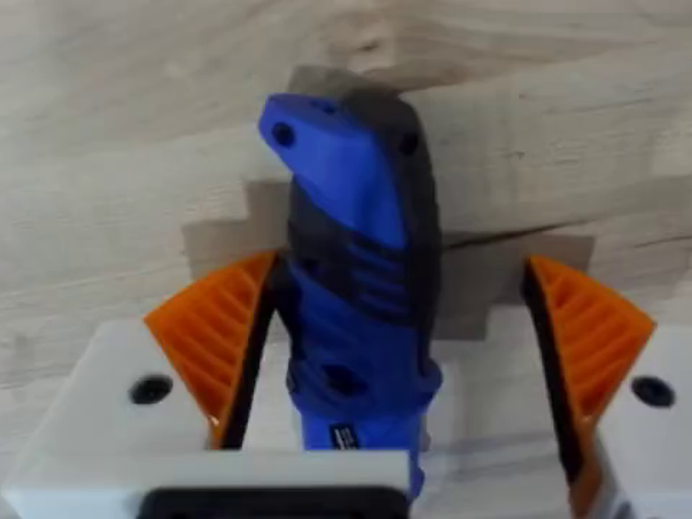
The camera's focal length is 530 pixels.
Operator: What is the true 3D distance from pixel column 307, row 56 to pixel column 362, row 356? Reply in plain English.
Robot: It's about 92 millimeters.
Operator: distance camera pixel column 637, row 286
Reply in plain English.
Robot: Close to 191 millimeters.
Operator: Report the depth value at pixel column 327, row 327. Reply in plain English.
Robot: 172 millimeters.
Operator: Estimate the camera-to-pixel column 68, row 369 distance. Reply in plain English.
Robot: 230 millimeters or so.
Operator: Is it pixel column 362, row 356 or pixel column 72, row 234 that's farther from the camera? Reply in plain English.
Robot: Pixel column 72, row 234 lies farther out.
